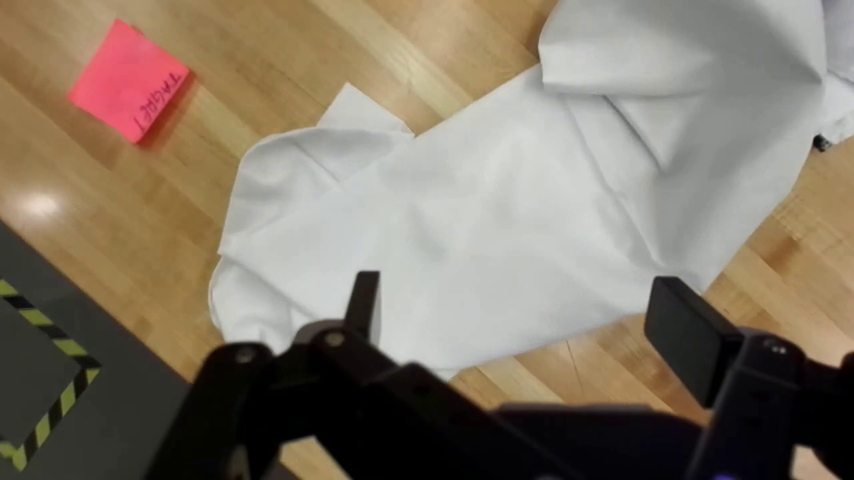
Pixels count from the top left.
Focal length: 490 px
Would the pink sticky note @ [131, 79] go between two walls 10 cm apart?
yes
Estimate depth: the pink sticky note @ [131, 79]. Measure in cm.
40 cm
